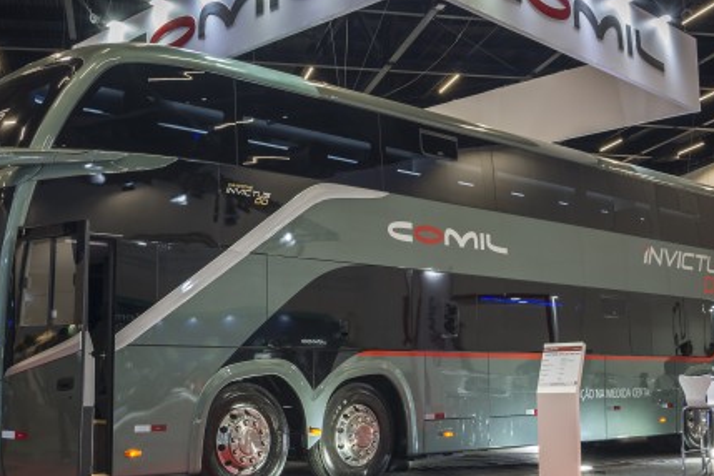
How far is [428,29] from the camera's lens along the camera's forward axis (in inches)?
693

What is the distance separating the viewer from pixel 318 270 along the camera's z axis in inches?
347

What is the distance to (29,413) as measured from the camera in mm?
6840

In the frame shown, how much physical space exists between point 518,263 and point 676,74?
315 centimetres

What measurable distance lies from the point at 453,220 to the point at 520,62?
9712 millimetres

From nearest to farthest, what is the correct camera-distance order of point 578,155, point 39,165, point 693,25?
point 39,165, point 578,155, point 693,25

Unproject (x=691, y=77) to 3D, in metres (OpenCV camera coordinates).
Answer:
(4.16, -2.00, 11.93)

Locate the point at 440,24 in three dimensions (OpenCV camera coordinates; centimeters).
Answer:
(151, -390, 1725)

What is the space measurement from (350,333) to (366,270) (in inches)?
25.8

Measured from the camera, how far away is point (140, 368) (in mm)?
7401

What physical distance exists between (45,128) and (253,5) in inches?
126

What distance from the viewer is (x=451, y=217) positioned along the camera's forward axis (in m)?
10.2

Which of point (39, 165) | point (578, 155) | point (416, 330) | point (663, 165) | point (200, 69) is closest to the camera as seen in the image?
point (39, 165)

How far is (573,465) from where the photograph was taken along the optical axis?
880 cm

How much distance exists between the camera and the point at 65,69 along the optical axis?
24.5ft

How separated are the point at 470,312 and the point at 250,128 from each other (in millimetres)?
3364

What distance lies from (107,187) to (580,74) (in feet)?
28.3

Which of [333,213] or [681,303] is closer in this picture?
[333,213]

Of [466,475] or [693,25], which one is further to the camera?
[693,25]

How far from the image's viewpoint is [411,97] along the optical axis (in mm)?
21453

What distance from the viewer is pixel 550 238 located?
11.4 meters

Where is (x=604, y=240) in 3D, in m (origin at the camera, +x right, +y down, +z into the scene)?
(3.16, 0.03, 12.17)

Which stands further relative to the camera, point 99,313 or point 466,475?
point 466,475
